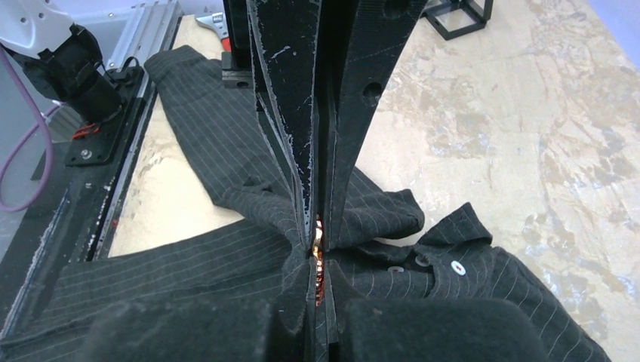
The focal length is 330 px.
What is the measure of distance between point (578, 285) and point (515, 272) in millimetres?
79

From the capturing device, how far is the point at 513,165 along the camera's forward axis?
0.389 metres

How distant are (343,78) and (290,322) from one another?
0.082 meters

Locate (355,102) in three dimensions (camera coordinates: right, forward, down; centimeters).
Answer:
(1.1, 12.4, -3.1)

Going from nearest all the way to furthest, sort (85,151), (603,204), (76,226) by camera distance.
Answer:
(603,204), (76,226), (85,151)

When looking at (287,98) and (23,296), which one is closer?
(287,98)

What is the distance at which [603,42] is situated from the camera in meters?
0.468

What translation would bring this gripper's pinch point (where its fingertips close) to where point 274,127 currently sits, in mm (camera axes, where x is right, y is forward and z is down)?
(-24, 22, -65)

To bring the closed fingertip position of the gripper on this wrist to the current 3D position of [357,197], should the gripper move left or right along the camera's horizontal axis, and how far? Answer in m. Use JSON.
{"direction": "right", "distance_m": 0.037}

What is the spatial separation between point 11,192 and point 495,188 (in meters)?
0.646

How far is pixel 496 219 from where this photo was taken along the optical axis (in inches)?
14.13

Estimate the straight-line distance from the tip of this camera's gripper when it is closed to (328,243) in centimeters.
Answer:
1.3

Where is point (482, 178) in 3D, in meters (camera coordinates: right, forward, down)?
(0.185, 0.385, -0.008)

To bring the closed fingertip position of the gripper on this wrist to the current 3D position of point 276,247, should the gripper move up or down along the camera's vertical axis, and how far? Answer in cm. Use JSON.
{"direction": "down", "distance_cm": 3.5}

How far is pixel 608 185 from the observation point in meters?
0.362

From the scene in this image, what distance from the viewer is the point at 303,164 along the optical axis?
135 mm

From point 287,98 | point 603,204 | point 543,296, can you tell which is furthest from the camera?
point 603,204

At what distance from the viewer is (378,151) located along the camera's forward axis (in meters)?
0.423

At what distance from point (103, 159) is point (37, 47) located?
0.499 ft

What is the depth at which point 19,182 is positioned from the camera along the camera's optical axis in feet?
1.530

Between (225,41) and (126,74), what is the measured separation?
0.172m

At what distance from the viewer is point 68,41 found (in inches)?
15.85

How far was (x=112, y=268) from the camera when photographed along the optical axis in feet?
1.266

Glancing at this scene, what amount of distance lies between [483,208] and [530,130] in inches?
5.18

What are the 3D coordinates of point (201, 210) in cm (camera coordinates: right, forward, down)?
(-15.7, 41.3, 3.1)

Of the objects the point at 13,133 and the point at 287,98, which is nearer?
the point at 287,98
